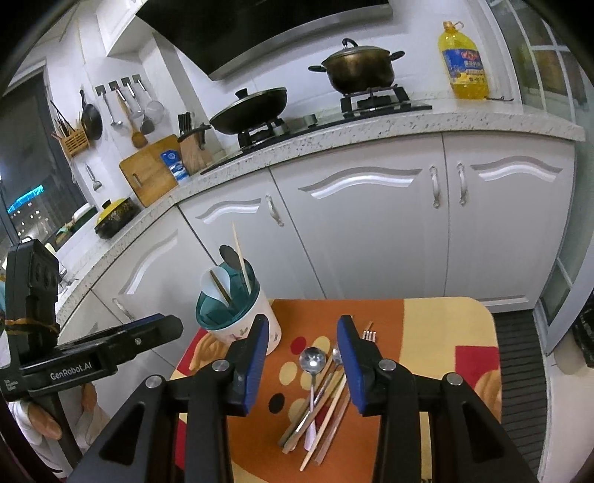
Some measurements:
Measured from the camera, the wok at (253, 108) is 639 mm away.
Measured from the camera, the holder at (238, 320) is 305 mm away.
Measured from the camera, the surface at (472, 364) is 226 mm away.
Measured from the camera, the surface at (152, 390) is 62 mm away.
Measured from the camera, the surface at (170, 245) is 771 mm away.
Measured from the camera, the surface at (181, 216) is 816 mm away.
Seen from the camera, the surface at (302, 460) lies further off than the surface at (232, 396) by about 147 mm.
